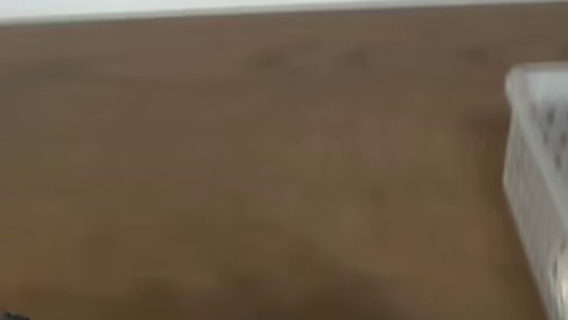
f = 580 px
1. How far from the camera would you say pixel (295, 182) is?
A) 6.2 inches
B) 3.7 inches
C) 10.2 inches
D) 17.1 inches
D
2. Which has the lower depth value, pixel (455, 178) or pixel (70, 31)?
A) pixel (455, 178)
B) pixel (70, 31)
A
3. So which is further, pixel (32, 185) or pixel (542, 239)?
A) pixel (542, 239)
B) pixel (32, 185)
B
